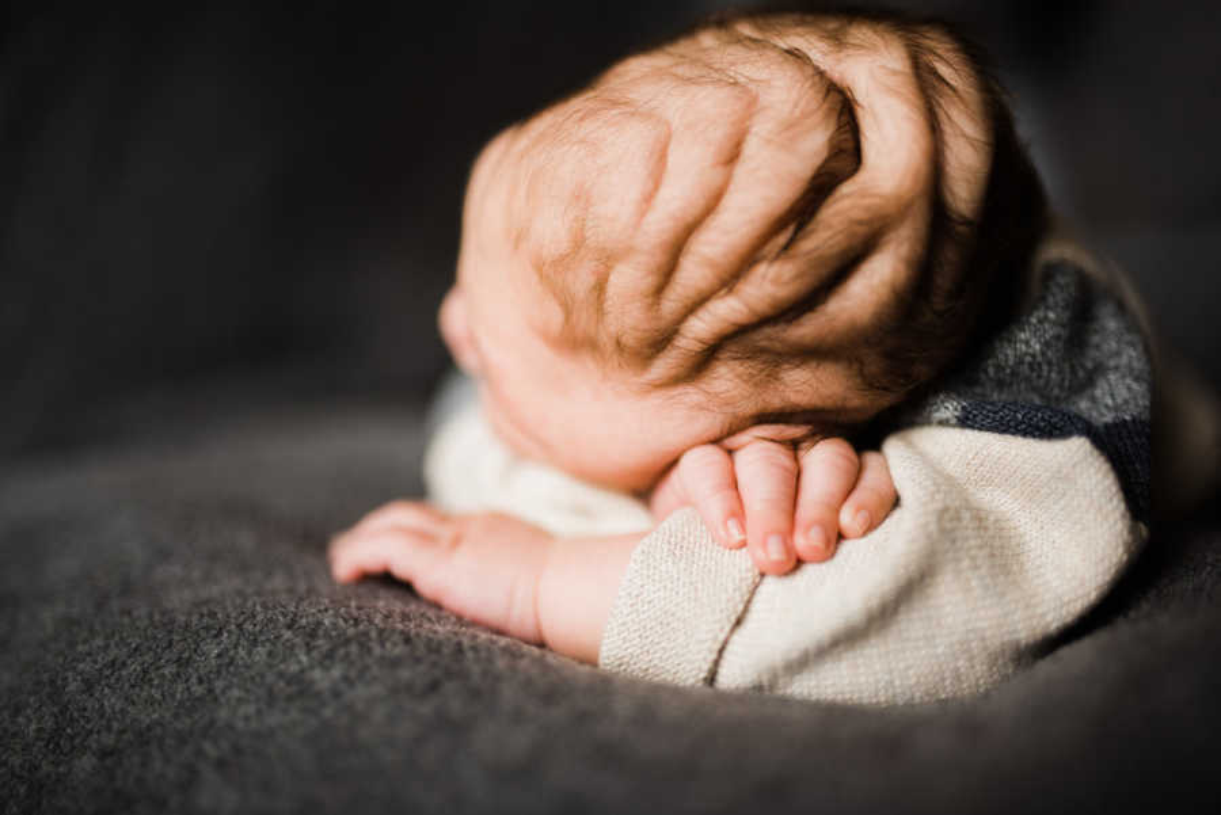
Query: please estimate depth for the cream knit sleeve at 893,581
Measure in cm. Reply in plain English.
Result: Maybe 22.1 cm.
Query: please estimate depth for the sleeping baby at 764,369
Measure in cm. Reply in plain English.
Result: Maybe 23.8 cm.
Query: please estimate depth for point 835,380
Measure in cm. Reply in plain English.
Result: Maybe 24.1 cm.
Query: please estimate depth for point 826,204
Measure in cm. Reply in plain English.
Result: Maybe 22.7 cm.
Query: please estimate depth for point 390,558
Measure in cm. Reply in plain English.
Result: Maybe 26.7 cm.
